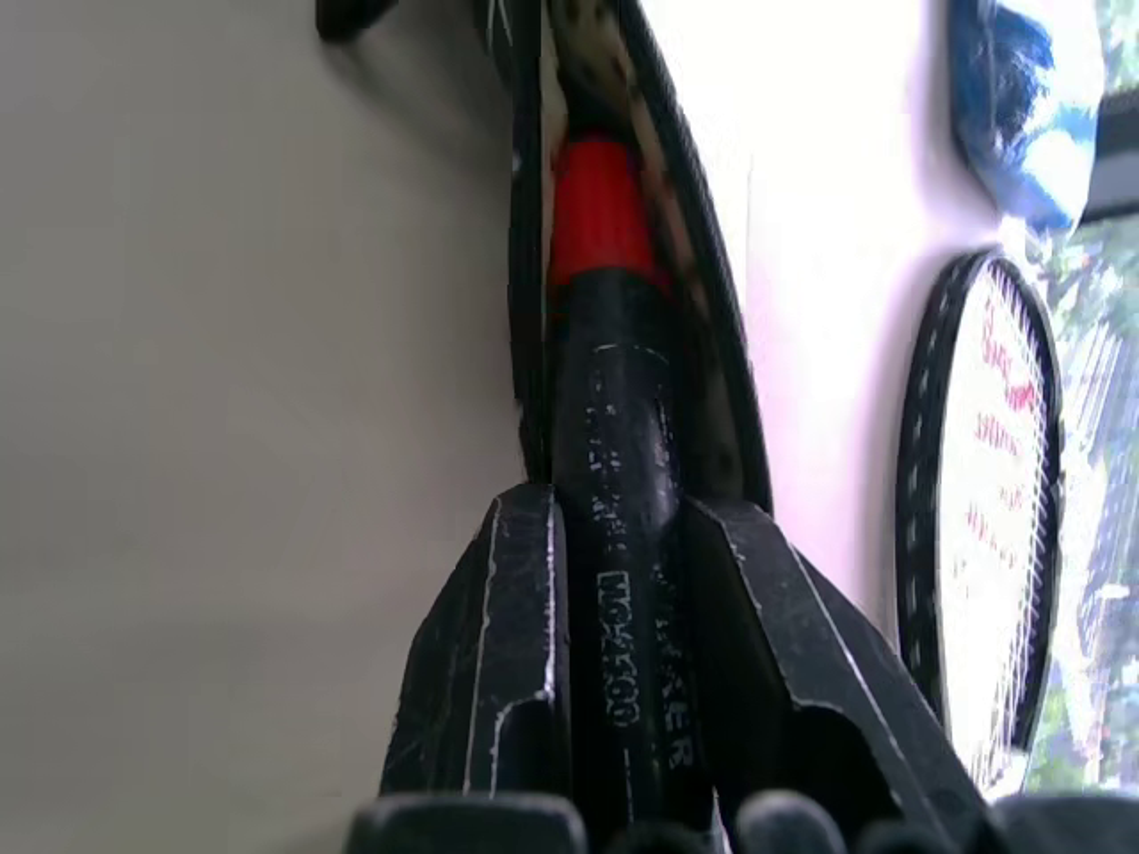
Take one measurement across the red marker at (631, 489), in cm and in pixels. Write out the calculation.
Actual span ≈ 1.5 cm
Edge pixels: (559, 495), (678, 486)
Span in the image = sqrt((678 - 559)^2 + (495 - 486)^2) = 119 px
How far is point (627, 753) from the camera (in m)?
0.07
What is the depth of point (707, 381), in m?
0.10
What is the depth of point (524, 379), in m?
0.11
